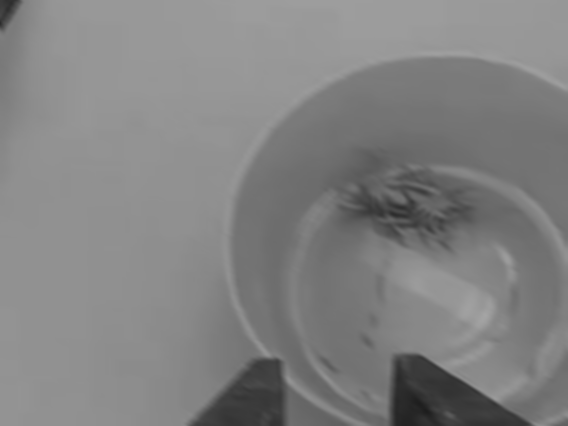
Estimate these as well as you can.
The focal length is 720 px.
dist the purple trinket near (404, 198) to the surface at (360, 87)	41 millimetres
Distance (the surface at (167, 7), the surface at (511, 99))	156 millimetres
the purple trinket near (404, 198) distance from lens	244 millimetres
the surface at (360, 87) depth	230 millimetres
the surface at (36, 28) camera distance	316 millimetres
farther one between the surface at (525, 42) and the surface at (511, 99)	the surface at (525, 42)
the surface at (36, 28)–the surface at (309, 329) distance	185 millimetres
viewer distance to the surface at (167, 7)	312 millimetres
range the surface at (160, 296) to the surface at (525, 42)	165 millimetres
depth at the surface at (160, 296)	246 millimetres
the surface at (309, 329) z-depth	231 millimetres
